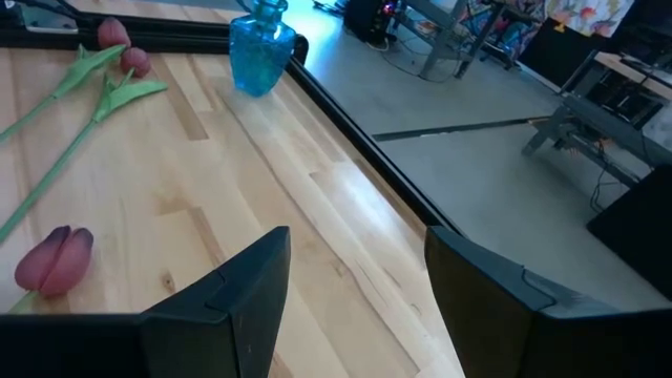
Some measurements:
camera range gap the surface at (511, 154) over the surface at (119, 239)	2.364 m
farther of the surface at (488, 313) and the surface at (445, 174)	The surface at (445, 174)
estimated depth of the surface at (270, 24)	0.444 m
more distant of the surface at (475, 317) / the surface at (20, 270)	The surface at (20, 270)
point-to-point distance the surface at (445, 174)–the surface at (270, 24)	1.856 m
